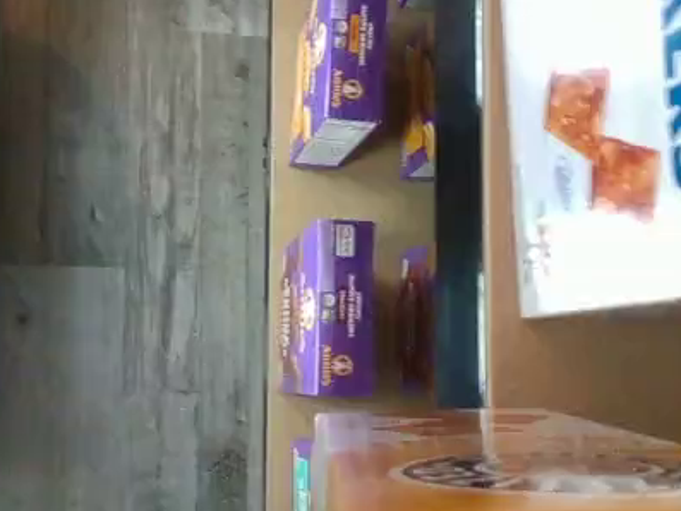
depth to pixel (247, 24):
109.4 centimeters
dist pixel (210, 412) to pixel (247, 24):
40.6 centimeters
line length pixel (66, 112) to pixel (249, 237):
22.1 centimeters
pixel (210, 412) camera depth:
103.9 centimeters
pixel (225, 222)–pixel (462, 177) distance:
69.7 centimeters
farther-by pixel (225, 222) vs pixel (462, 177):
67.7 centimeters
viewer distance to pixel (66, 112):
104.8 centimeters
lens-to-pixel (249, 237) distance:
106.7 centimeters
